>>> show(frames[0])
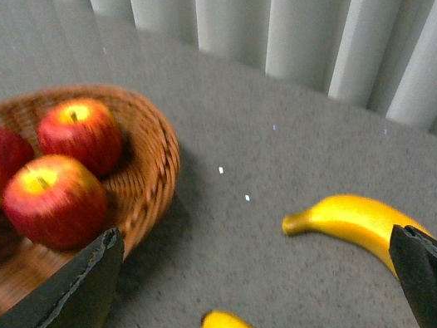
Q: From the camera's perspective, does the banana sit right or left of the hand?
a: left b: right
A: b: right
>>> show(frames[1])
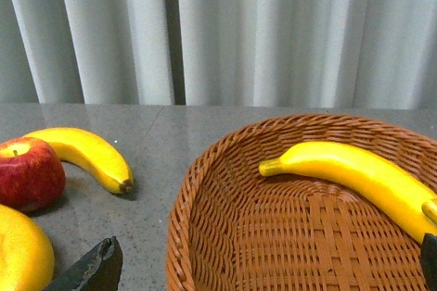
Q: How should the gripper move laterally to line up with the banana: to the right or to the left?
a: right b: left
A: b: left
